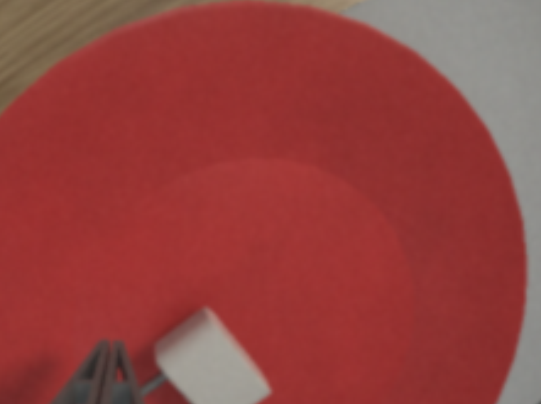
Give me the range from the camera to the plug near 206,370.
150mm.
Distance of the plate near 253,224 from the lens?
171mm.
What depth does the camera see point 84,62 at?
132mm.
What's the straight distance from the plate near 253,224 over to the plug near 206,370?
56mm.
From the camera's point of view, is point 417,329 or point 287,101 farther away?
Point 417,329.
How far is point 449,231 from where the picture was taken?
188mm.
Looking from the camera, how much further away is point 539,77 than point 253,40?
65mm.
Distance, point 539,77 to point 287,101?
151mm.
